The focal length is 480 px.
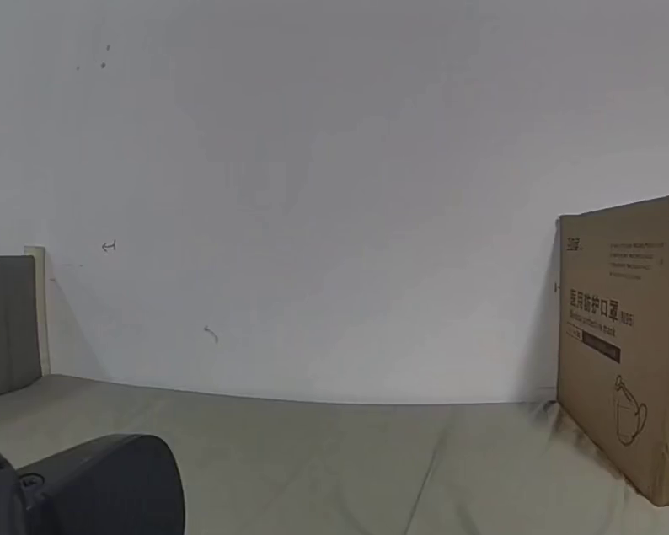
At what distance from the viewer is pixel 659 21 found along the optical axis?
1066mm

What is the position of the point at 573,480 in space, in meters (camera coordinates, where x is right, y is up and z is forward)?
(0.390, -0.383, 0.707)

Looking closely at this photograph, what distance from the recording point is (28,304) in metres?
1.288

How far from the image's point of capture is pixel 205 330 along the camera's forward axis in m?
1.299

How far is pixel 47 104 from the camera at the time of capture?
4.464 ft

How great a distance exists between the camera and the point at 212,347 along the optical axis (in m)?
1.298

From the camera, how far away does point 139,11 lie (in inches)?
51.39

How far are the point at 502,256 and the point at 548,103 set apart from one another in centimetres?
44.0

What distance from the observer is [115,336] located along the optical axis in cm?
134.2

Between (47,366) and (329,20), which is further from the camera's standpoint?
(47,366)

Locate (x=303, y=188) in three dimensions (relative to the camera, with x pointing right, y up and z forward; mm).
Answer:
(-84, 205, 1247)

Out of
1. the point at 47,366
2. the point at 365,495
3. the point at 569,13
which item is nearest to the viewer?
the point at 365,495

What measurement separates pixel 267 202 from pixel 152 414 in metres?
0.611

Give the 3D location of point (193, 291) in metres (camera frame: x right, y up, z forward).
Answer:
(-0.390, -0.069, 1.300)

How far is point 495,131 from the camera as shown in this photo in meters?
1.168

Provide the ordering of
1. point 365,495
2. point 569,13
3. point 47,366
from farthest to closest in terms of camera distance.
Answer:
point 47,366, point 569,13, point 365,495

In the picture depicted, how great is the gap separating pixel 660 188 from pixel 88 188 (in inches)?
65.66

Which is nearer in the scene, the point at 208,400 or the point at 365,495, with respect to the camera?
the point at 365,495

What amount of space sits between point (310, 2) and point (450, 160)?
23.96 inches

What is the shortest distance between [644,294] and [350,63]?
94.0 cm

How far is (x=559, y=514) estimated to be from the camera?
1.999ft

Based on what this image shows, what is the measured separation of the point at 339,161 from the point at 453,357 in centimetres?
59.2
